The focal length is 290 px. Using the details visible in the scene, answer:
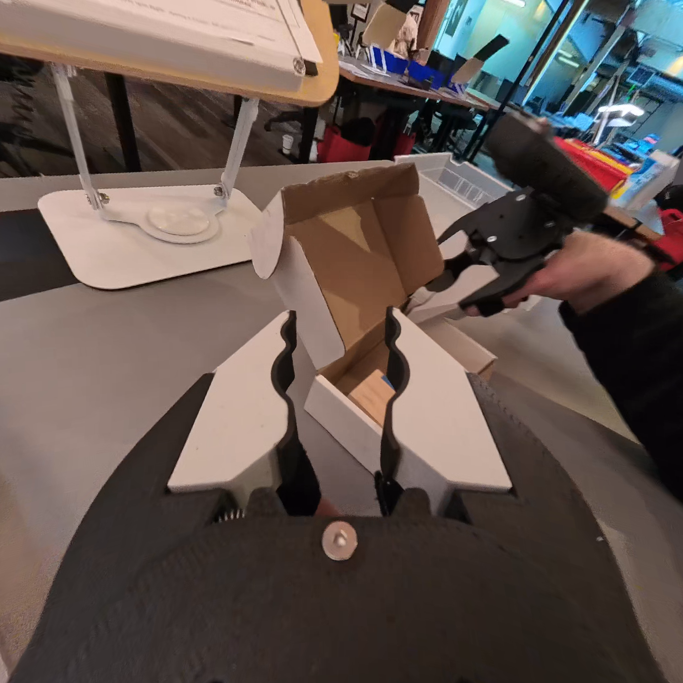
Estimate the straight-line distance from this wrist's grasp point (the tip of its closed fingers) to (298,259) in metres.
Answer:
0.05

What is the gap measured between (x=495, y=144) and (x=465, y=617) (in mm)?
242

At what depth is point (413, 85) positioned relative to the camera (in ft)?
7.67

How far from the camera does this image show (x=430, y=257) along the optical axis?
27.4 cm

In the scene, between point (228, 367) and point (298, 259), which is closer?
point (228, 367)

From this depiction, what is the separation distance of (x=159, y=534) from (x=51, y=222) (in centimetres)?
37.5

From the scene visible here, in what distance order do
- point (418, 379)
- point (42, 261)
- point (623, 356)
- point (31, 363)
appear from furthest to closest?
point (623, 356)
point (42, 261)
point (31, 363)
point (418, 379)

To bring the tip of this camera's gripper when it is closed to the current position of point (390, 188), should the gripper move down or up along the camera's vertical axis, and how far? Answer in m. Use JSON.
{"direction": "up", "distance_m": 0.122}

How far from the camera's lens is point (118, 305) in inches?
10.00

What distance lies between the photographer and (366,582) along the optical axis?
0.04 metres

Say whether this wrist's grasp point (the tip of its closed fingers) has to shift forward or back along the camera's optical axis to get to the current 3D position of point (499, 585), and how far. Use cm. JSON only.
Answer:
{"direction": "back", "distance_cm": 10.8}

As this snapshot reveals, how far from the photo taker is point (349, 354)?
0.797 feet

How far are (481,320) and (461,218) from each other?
177 mm

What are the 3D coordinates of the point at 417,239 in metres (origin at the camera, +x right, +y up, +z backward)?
(0.072, 0.097, -0.272)

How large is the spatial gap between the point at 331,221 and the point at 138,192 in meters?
0.28

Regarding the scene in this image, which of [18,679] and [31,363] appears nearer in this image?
[18,679]

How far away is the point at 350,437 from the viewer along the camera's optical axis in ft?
0.72

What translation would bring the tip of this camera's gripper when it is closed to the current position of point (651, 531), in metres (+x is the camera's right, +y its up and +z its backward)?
(0.296, -0.197, -0.122)

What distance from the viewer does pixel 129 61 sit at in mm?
193

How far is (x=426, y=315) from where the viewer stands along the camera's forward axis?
0.926 feet

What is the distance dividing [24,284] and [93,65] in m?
0.18

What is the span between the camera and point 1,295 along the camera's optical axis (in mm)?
228

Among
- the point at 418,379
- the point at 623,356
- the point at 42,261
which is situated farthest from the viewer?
the point at 623,356

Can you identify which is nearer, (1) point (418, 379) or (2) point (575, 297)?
(1) point (418, 379)

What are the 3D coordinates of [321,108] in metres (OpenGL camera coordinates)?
(-0.162, 1.879, -2.312)

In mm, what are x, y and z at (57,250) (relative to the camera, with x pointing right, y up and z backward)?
(-268, 86, -270)

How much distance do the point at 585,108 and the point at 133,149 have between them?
267.41 inches
